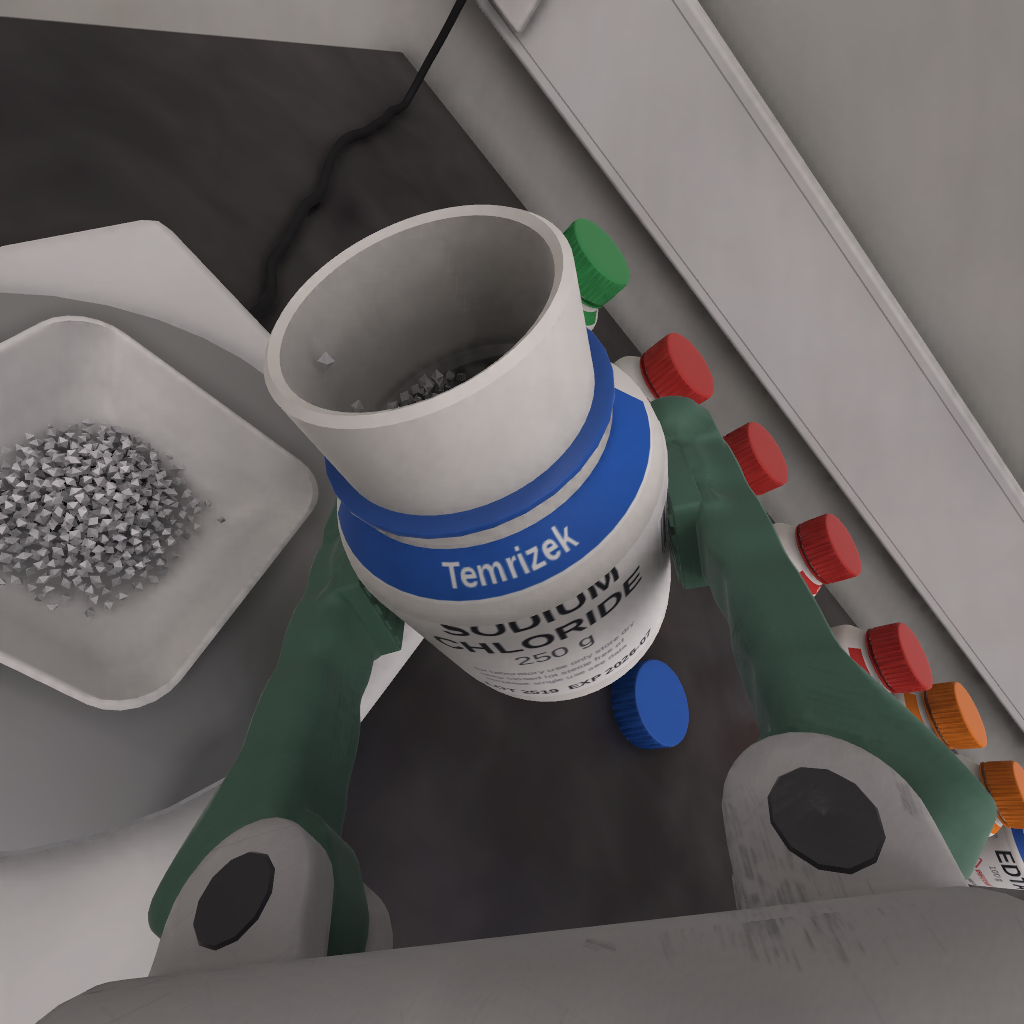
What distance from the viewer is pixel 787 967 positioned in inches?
1.31

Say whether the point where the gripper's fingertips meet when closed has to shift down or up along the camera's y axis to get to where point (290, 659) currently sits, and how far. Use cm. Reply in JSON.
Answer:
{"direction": "down", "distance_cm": 3.3}

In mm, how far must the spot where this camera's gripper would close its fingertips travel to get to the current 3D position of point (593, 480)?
56

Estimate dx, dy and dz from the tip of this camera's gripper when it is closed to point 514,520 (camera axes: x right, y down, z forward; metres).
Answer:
(-0.002, 0.007, -0.058)

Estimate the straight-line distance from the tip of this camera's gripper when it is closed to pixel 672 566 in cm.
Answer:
31.8

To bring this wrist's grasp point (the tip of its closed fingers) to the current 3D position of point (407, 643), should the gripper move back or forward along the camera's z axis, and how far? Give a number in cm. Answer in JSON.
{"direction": "forward", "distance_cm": 5.6}

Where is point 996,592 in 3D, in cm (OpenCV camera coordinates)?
(45.9, 7.6, 48.9)

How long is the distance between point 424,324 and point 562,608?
0.190ft

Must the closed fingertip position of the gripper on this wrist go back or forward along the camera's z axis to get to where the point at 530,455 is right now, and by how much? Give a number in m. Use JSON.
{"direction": "back", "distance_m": 0.065}

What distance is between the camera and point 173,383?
14.7cm

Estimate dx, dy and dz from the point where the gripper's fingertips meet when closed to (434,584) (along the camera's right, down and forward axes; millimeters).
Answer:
(-14, 17, -53)

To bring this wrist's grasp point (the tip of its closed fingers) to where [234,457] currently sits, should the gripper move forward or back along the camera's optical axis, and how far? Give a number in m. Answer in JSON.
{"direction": "forward", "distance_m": 0.021}

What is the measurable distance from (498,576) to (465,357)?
5.4 centimetres

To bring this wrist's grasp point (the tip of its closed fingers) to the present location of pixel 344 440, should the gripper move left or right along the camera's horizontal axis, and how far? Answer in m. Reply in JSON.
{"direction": "left", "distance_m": 0.023}

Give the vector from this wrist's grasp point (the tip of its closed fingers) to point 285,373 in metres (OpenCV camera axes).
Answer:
(-0.034, -0.014, -0.063)

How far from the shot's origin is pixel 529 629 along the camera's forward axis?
8.6 cm

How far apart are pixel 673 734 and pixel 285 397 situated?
317 millimetres

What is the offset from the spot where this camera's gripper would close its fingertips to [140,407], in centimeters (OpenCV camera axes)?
(-10.9, -2.5, 1.3)

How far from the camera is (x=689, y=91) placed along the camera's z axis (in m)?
0.38

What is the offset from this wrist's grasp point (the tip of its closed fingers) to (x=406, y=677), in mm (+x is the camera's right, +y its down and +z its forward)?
(-52, 84, 109)
